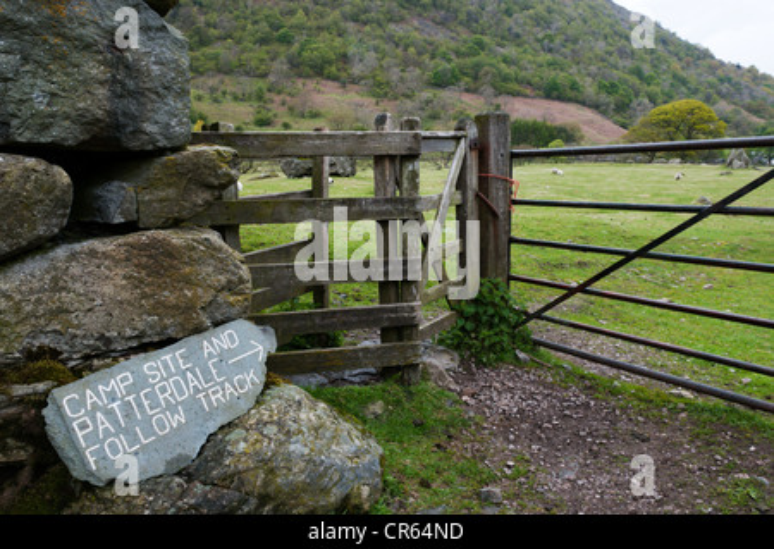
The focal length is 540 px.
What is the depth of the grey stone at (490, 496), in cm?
335.9
